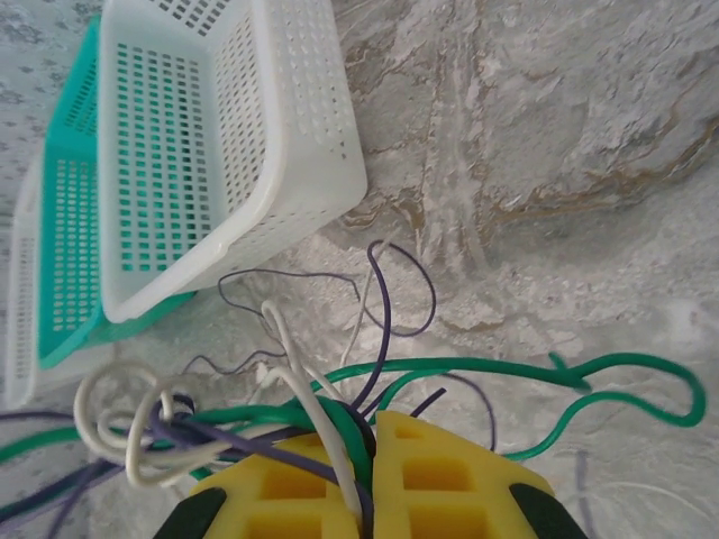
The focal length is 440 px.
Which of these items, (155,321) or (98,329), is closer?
(98,329)

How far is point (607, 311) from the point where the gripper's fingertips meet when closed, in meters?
0.148

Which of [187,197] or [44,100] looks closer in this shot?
[187,197]

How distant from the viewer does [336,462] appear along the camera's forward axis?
0.218 feet

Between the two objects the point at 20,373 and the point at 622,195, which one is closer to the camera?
the point at 622,195

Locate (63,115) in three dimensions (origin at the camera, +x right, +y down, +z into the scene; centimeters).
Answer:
(-40.6, -21.1, 59.2)

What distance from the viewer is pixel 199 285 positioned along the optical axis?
14.52 inches

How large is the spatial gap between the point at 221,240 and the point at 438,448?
184 mm

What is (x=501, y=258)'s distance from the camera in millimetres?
230

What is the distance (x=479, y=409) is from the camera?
232 millimetres

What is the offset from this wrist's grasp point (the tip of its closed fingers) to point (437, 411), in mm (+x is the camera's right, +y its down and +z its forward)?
(43, 46, 157)

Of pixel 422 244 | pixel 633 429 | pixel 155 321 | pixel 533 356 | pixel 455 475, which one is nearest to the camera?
pixel 455 475

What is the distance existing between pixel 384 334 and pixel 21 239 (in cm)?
80.3

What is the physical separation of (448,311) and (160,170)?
1.047 ft

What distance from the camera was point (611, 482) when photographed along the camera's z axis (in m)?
0.186

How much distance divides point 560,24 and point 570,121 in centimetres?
5.2

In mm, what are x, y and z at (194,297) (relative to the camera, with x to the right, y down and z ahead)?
(-181, 29, 477)

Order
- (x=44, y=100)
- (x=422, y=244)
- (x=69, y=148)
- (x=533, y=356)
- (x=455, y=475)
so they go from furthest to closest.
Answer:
(x=69, y=148)
(x=44, y=100)
(x=422, y=244)
(x=533, y=356)
(x=455, y=475)

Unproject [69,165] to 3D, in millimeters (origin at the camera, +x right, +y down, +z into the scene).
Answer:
(-419, -150, 624)

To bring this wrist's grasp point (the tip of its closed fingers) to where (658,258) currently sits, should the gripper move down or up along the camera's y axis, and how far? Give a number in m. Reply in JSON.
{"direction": "up", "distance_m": 0.040}

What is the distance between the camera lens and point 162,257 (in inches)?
15.61

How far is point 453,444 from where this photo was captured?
76mm

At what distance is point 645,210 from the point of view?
0.186 m

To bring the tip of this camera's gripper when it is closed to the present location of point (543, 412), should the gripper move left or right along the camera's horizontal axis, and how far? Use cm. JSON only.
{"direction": "right", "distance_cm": 8.6}

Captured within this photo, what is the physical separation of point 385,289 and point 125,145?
0.299 m

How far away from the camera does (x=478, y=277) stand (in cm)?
23.9

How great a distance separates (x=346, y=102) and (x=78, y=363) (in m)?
0.533
